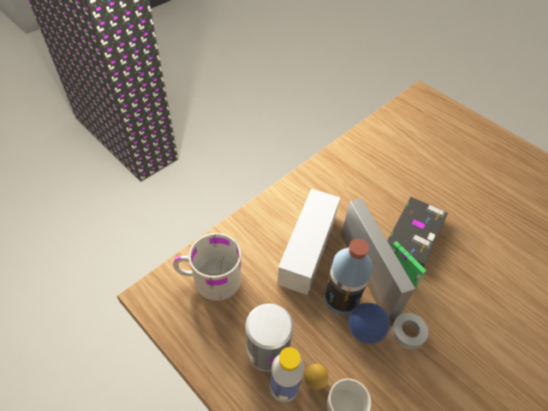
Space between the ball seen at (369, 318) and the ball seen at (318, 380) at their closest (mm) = 75
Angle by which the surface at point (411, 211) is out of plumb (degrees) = 90
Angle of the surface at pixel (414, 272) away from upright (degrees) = 1
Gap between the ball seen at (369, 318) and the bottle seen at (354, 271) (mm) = 5
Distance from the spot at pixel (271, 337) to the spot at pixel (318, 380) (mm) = 115
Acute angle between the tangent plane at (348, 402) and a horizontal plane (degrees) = 0
